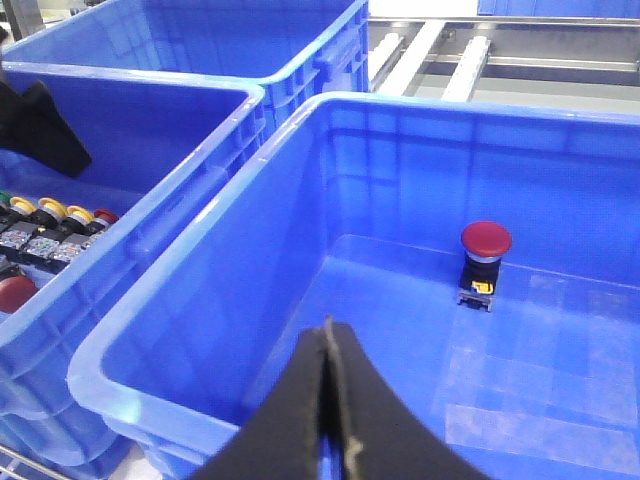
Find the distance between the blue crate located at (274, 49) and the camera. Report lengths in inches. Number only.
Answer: 28.3
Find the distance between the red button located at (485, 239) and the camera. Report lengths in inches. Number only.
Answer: 14.5
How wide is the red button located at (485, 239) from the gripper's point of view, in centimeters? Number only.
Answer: 3.5
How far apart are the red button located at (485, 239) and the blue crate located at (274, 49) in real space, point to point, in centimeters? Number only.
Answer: 48.4
